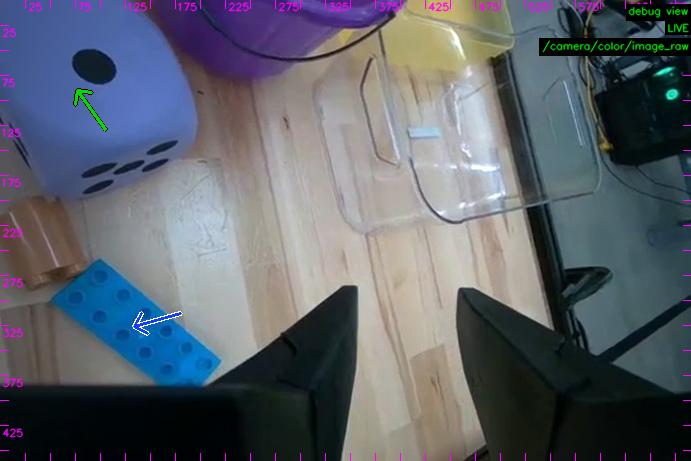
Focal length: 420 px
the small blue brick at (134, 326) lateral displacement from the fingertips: Left 150 mm
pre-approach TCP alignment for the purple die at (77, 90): Left 143 mm, up 50 mm
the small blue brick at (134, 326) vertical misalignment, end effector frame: Down 81 mm
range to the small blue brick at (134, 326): 243 mm
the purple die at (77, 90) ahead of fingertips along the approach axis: 101 mm
